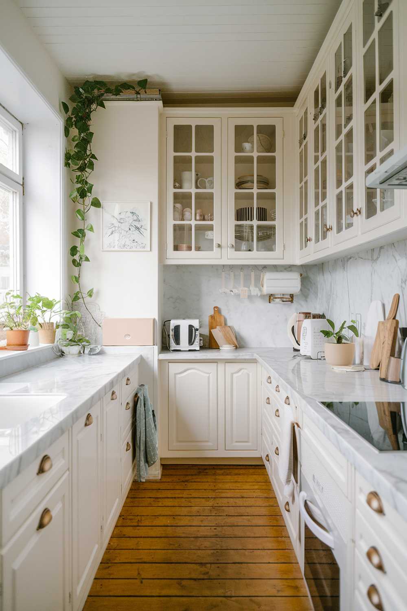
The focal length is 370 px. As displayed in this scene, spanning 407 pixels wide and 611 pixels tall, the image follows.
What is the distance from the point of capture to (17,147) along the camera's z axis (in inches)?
94.9

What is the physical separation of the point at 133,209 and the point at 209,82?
1.06 m

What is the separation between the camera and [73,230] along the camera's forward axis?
265 cm

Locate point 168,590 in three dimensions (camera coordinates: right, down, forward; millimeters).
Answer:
(-146, 1191, 1555)

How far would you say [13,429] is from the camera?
1.02 meters

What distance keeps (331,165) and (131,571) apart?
2170 millimetres

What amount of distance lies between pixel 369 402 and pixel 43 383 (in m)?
1.31

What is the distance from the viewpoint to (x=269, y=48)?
7.48 ft

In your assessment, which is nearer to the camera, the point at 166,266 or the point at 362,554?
the point at 362,554

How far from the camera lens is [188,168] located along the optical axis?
281cm

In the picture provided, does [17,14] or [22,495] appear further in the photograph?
[17,14]

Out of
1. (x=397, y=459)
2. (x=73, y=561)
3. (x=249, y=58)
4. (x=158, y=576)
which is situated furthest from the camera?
(x=249, y=58)

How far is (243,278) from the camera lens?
309 cm

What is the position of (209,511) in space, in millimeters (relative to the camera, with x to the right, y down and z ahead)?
(34, 1187, 2139)

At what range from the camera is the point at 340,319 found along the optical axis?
258 cm

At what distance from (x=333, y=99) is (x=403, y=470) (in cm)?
182

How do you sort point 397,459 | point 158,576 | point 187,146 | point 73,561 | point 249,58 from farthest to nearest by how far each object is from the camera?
point 187,146
point 249,58
point 158,576
point 73,561
point 397,459

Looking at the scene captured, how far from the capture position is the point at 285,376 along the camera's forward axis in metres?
1.81

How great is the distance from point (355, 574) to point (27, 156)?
2738 mm

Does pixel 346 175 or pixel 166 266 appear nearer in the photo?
pixel 346 175

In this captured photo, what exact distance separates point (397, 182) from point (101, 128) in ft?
7.20

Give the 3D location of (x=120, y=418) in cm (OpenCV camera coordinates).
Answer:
(-45, 61, 200)

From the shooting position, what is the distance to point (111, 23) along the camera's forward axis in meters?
2.07
